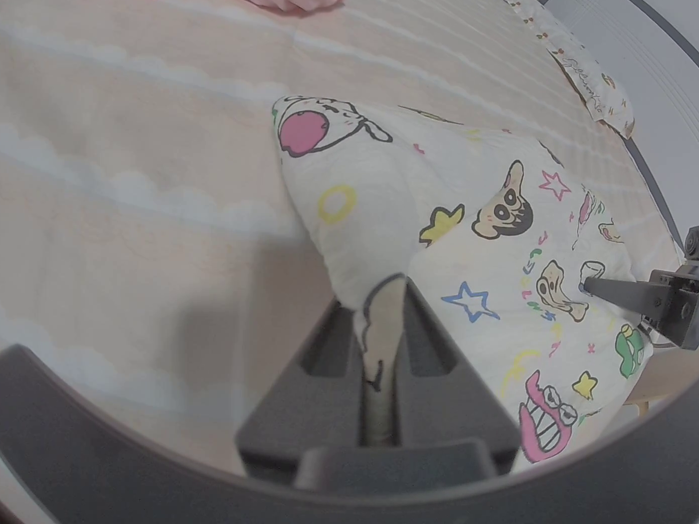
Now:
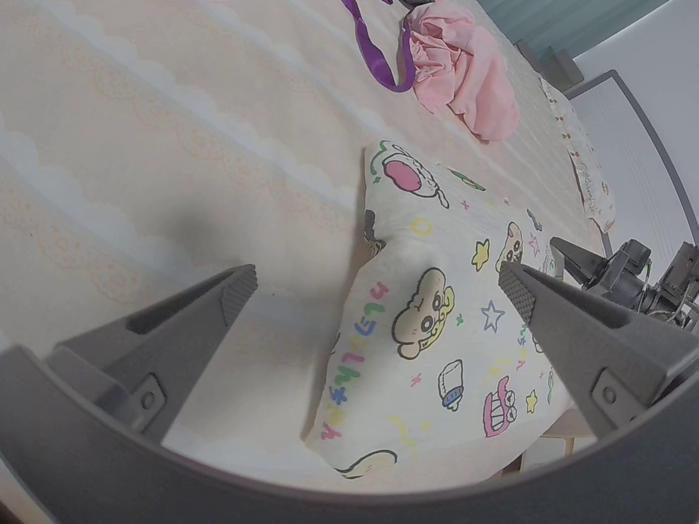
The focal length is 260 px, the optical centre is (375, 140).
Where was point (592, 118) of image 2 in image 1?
[573, 15]
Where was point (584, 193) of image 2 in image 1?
[583, 92]
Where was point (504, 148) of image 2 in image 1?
[367, 24]
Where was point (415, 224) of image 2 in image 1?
moved
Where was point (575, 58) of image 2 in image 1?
out of view
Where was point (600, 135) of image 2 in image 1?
[588, 30]
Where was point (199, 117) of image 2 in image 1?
out of view
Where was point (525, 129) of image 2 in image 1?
[444, 15]
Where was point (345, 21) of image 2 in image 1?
out of view
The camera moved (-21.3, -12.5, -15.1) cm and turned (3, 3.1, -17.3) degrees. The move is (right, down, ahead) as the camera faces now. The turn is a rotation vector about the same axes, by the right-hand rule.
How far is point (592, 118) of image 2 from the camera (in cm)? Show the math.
Same point in image 1: (573, 15)
Lens distortion: too large to triangulate
Depth ≈ 125.1 cm
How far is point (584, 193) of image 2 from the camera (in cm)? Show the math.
Same point in image 1: (583, 92)
Lens distortion: too large to triangulate
Depth ≈ 81.1 cm
